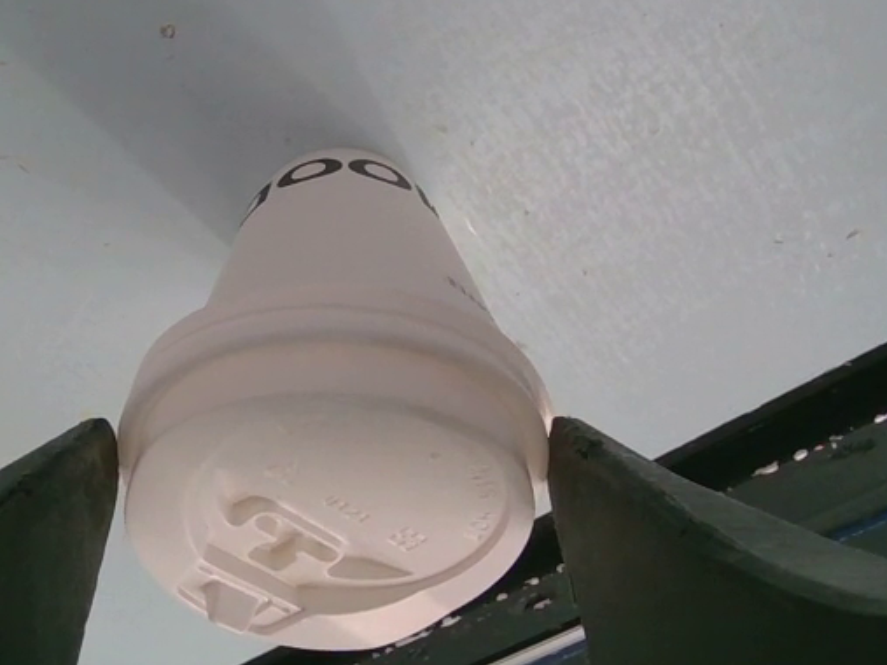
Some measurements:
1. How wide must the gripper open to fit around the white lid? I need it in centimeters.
7.4 cm
